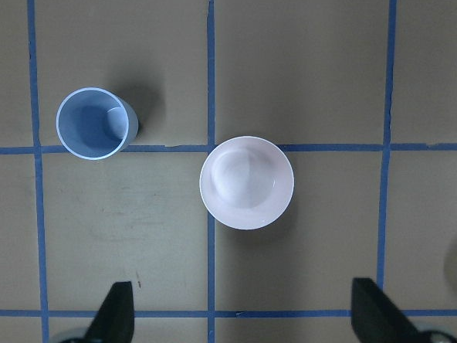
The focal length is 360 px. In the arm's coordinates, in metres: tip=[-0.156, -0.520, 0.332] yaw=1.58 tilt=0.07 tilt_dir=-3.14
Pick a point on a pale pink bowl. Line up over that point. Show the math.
Pale pink bowl: at (247, 181)
Spot straight below the gripper: (223, 190)
Offset right in the image: about 0.034 m
Offset up in the image: about 0.012 m
Image right, in the arm's axes = (cos(yaw), sin(yaw)) = (cos(1.58), sin(1.58)) = (-0.009, 1.000)
Image up, in the arm's axes = (-sin(yaw), cos(yaw)) = (-1.000, -0.009)
Move = offset right * image right + offset up * image up = 0.034 * (-0.009, 1.000) + 0.012 * (-1.000, -0.009) = (-0.012, 0.034) m
Target = tip + move = (-0.156, -0.520) + (-0.012, 0.034) = (-0.168, -0.486) m
Length of the move = sqrt((-0.012)^2 + 0.034^2) = 0.036 m
Already lined up (within 0.02 m)? 0.036 >= 0.02, so no
